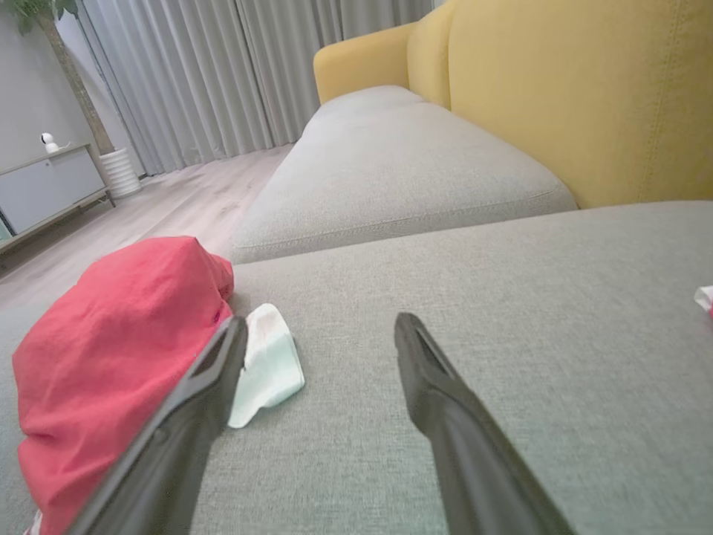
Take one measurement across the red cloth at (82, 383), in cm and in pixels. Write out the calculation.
Physical size ≈ 15.0 cm
Edge pixels: (20, 464), (194, 239)
Apparent size = √((194 - 20)² + (464 - 239)²) = 284 px
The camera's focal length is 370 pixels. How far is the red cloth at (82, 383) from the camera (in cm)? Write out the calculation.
Distance from the camera = focal length · physical size / apparent size = 370 · 15.0 / 284 = 19.5 cm
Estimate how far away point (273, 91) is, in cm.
331.9
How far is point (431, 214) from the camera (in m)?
0.53
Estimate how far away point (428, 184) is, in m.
0.57
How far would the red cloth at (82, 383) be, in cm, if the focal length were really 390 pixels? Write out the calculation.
Distance from the camera = focal length · physical size / apparent size = 390 · 15.0 / 284 = 20.6 cm
